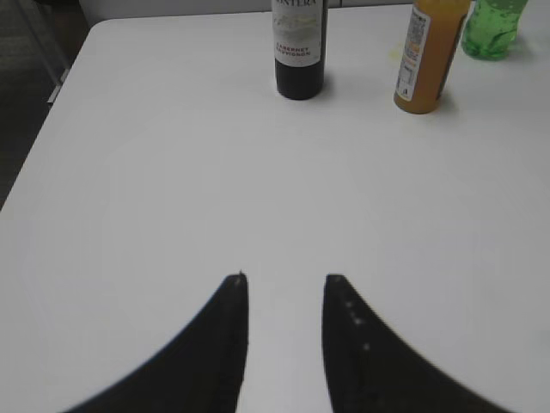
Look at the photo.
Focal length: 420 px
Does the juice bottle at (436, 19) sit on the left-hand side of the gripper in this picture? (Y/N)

N

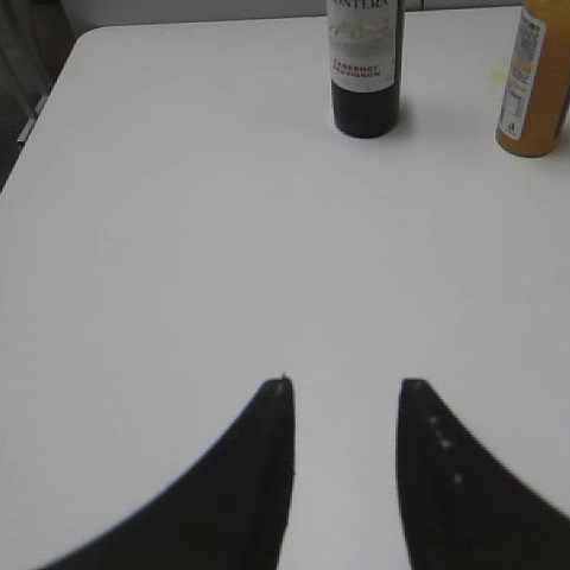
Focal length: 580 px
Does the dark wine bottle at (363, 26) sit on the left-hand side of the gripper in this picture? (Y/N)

N

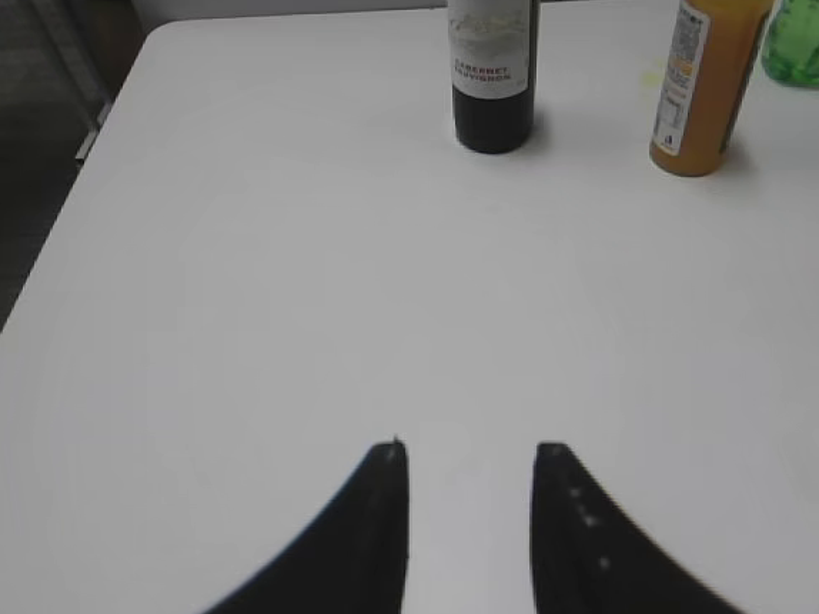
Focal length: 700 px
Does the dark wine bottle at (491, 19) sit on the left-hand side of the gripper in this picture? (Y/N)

N

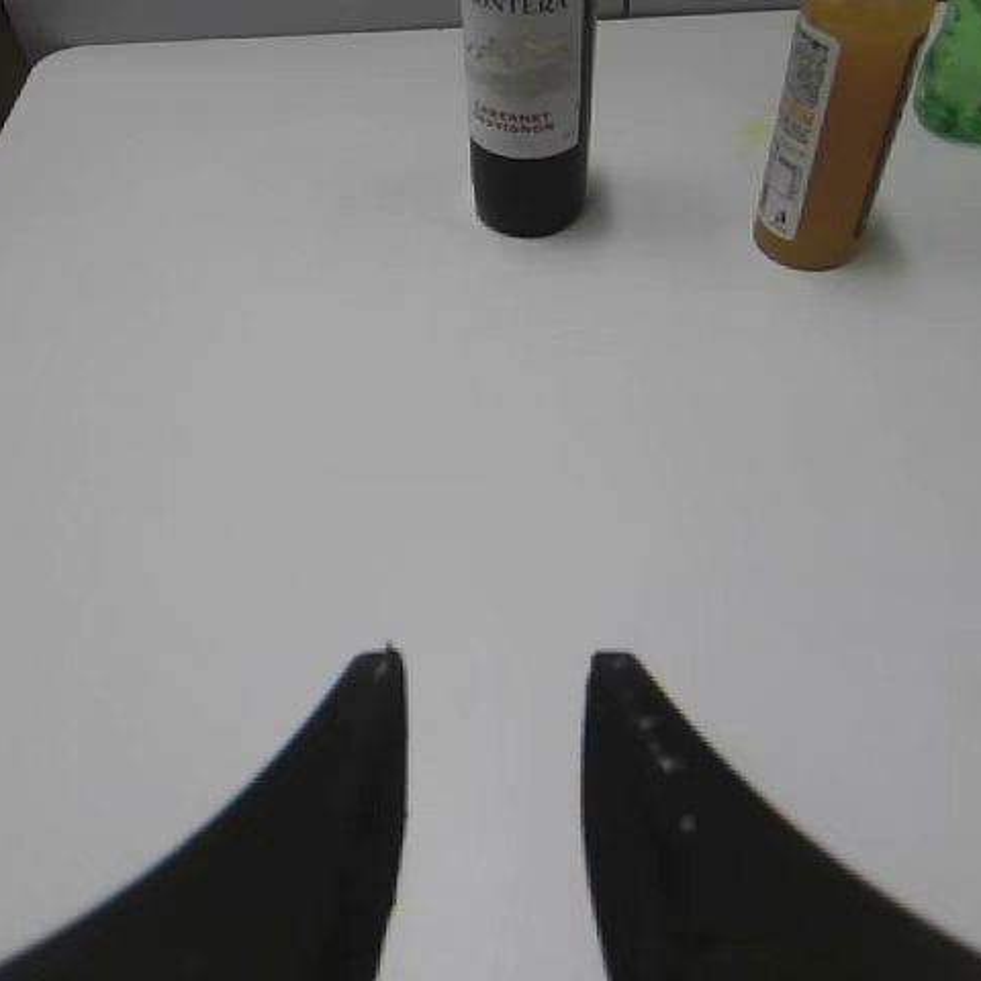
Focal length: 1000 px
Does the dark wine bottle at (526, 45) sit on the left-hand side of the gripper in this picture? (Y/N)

N

